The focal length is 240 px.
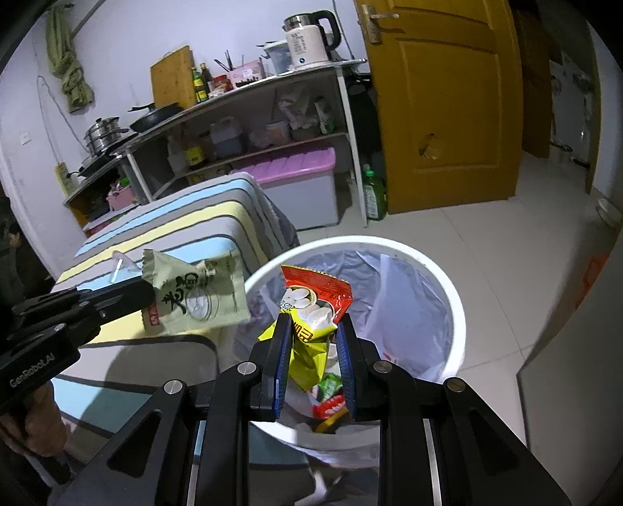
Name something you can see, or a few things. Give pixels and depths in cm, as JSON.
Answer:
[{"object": "red-and-yellow snack packet", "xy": [313, 307], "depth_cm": 12.0}, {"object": "bluish liner bag", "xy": [392, 287], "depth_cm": 29.3}, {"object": "pale green wrapper", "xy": [198, 295], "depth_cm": 14.7}]

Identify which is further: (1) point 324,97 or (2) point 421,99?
(1) point 324,97

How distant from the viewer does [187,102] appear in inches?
39.70

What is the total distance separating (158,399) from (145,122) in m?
1.31

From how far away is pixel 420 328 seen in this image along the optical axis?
10.12 inches

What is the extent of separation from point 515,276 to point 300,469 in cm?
96.7

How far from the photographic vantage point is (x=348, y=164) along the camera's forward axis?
1307 mm

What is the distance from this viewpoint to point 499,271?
0.74 meters

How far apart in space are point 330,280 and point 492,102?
1.25 m

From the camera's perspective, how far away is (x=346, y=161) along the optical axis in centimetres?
129.0

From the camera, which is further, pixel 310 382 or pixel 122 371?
pixel 122 371

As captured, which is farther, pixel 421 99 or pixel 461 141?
pixel 461 141

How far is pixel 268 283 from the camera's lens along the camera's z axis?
0.30 m

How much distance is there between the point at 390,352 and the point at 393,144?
0.88 metres

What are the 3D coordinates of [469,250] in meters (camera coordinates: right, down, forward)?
(0.654, -0.015, 0.861)

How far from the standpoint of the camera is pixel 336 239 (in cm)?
31.2

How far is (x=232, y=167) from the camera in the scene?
48.94 inches

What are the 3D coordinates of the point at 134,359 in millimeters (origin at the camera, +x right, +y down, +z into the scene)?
(-169, 100, 170)
